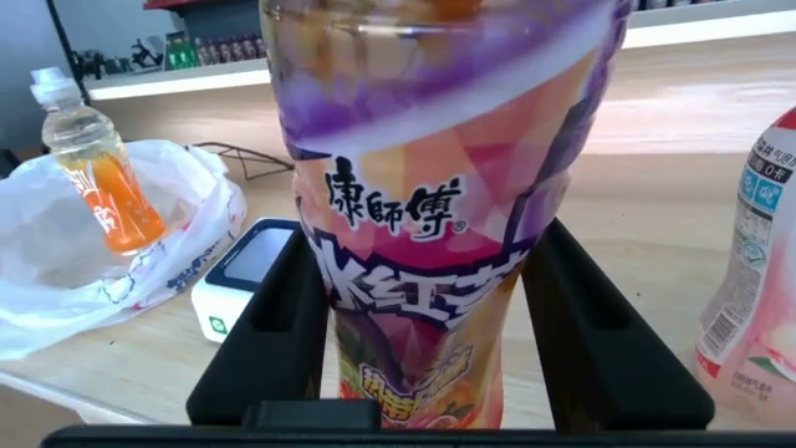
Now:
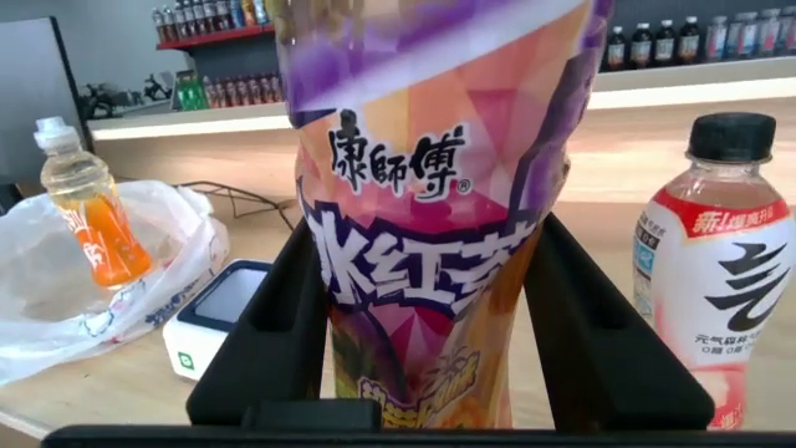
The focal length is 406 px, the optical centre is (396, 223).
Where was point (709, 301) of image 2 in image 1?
out of view
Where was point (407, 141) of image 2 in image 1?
moved
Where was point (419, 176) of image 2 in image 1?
moved
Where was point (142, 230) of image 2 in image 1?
[152, 193]
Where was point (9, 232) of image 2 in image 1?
[12, 196]
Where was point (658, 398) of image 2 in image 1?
on the gripper
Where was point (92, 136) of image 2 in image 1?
[89, 95]
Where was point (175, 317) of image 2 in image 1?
[203, 280]
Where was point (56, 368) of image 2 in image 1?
[79, 337]
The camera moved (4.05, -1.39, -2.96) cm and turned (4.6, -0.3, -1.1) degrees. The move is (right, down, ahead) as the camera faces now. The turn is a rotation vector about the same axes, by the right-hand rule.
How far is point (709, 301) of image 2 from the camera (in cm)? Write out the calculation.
Match in image 1: out of view, so can't triangulate
Depth ≈ 20.1 cm
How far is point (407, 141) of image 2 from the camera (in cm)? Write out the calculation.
Match in image 1: it moved, so can't triangulate
Depth ≈ 6.8 cm
